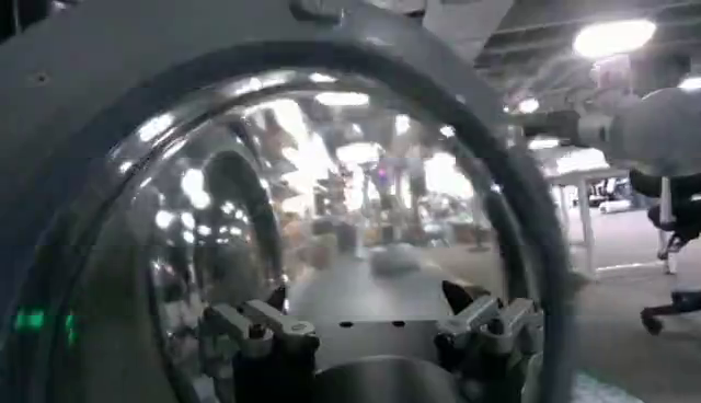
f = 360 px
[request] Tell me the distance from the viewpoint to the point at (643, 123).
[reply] 42.3 centimeters
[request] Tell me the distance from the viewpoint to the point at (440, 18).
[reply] 504.0 centimeters
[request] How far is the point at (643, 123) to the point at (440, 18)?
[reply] 534.6 centimeters
